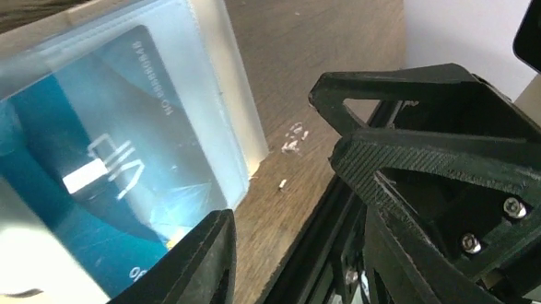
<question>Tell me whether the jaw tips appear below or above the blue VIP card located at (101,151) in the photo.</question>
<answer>The jaw tips appear below the blue VIP card located at (101,151) in the photo.</answer>
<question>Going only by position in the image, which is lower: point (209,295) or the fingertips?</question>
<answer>Point (209,295) is lower in the image.</answer>
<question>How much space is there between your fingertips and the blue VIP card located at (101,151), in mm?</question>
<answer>62 millimetres from the fingertips.</answer>
